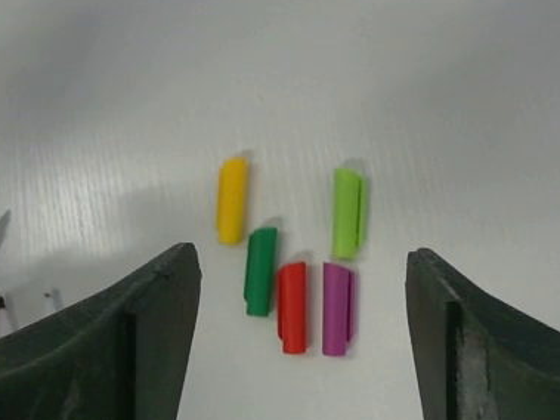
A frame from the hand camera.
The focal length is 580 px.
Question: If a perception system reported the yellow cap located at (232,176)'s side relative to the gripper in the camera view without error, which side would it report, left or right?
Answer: left

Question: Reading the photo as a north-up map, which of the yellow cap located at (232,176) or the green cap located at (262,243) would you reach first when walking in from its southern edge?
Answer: the green cap

